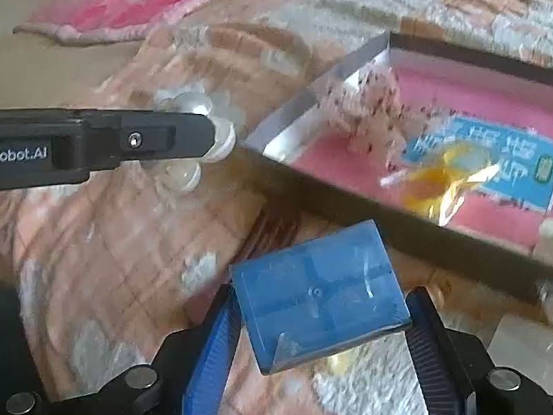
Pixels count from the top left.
### Judging by the image, how wide do you think the small blue box at [320, 297] is?
about 1.5 in

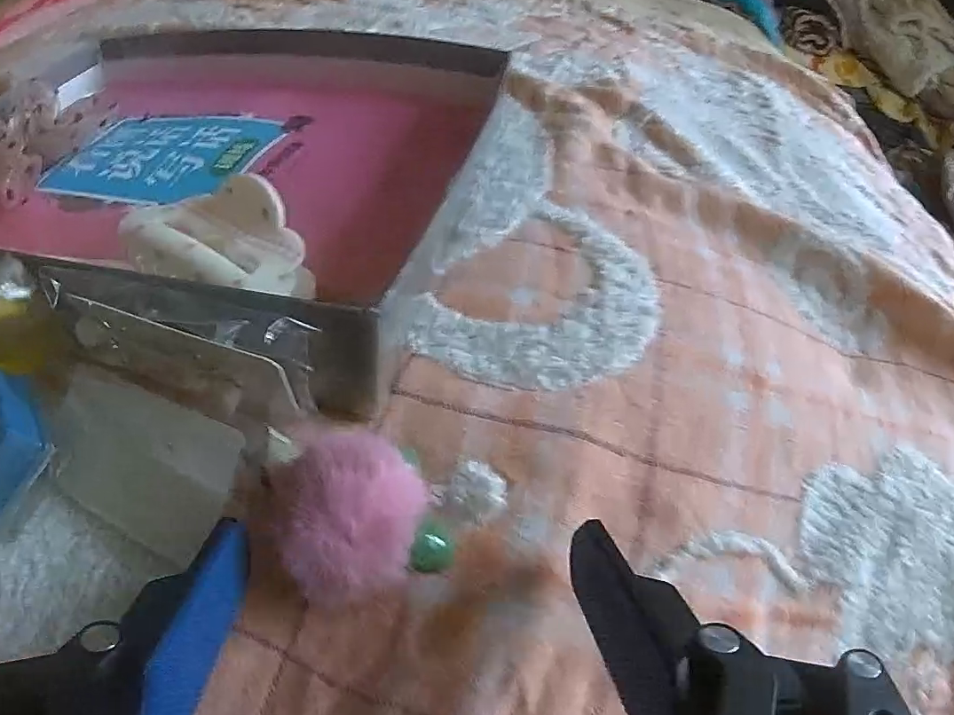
### Judging by the image, how wide do you think the pink pompom at [350, 502] is?
about 1.2 in

